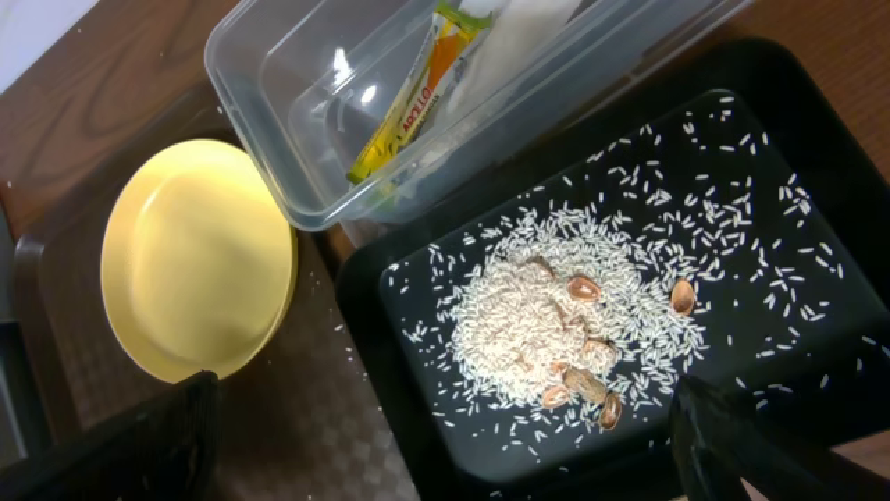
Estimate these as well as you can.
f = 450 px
For the black tray located at 753,68 to end up at the yellow plate located at 199,245, does it shift right or left?
Options: right | left

left

Is the brown tray located at 308,444 farther than 12 centimetres from the gripper's fingertips by straight-line distance?
Options: No | Yes

Yes

Down or up — which way should the gripper shift in the frame to approach the black tray located at 753,68?
Options: down | up

up

